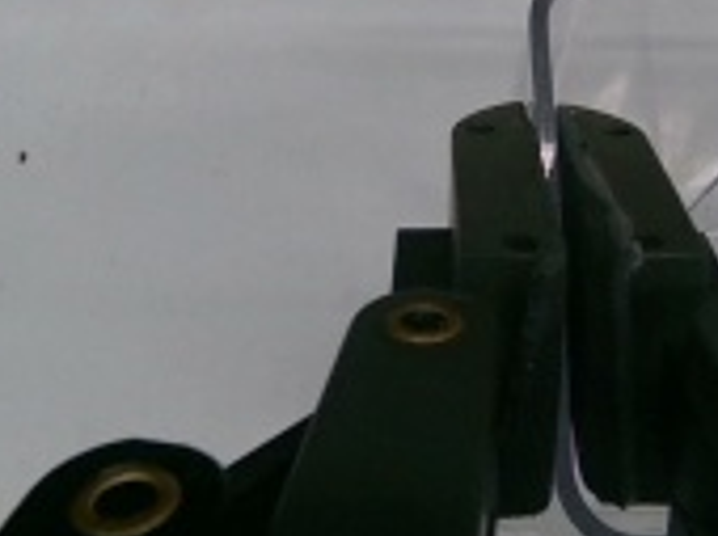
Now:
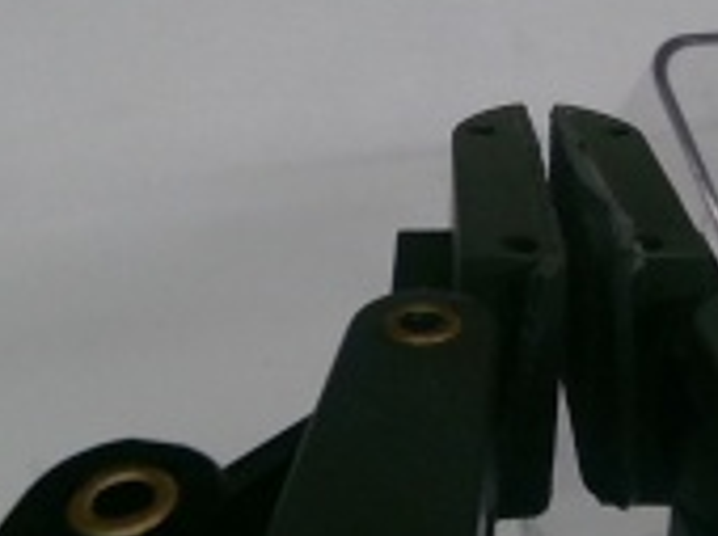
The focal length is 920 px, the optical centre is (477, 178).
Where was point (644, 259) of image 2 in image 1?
on the gripper
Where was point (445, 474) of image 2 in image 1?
on the gripper
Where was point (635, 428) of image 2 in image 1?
on the gripper
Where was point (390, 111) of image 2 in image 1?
out of view
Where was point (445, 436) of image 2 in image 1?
on the gripper
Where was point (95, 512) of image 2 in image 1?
on the gripper
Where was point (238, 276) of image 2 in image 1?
out of view
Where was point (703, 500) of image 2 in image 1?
on the gripper
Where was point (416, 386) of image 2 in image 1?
on the gripper
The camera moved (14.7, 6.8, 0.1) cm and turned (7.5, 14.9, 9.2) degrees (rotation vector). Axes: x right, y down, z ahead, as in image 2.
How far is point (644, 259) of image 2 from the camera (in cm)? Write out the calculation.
Match in image 1: it moves with the camera, so can't triangulate
Depth ≈ 8.2 cm
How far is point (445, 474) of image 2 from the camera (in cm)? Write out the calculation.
Match in image 1: it moves with the camera, so can't triangulate
Depth ≈ 5.9 cm
